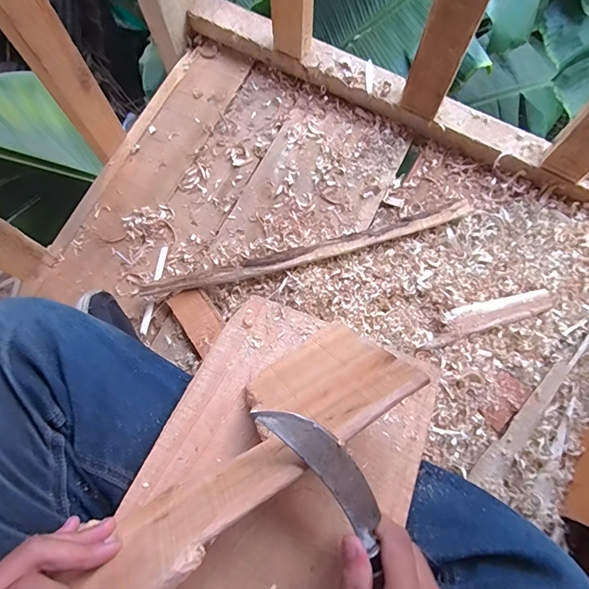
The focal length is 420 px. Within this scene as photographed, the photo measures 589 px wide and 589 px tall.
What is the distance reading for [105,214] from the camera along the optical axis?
1.904ft

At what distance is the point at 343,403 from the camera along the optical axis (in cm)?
28.2

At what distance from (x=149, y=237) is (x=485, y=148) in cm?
46.8

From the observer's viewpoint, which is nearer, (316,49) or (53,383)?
(53,383)

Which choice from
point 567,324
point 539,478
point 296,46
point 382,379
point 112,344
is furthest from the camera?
point 296,46

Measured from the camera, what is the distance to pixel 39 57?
43.5 cm

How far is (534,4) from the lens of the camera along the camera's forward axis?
1026 mm

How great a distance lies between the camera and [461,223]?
1.845ft

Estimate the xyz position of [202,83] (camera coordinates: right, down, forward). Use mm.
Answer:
(-136, -311, 619)

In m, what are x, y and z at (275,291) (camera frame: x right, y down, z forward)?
(-0.024, -0.004, 0.540)

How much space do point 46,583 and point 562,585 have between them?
12.76 inches

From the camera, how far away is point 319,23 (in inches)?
45.11

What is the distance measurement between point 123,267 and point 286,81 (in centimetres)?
35.7

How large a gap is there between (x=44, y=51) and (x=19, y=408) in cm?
36.4

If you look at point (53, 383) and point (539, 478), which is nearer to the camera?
point (53, 383)

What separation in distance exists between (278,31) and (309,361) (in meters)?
0.458

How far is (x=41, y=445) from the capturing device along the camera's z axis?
0.302 meters

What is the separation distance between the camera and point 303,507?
12.49 inches

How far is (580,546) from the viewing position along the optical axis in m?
0.448

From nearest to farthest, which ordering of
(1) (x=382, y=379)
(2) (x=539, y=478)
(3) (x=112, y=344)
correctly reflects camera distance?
(1) (x=382, y=379) < (3) (x=112, y=344) < (2) (x=539, y=478)

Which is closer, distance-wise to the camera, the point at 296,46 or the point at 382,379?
the point at 382,379

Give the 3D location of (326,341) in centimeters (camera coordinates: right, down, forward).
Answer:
(2.7, 3.9, 35.2)

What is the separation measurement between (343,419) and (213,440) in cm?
12.6
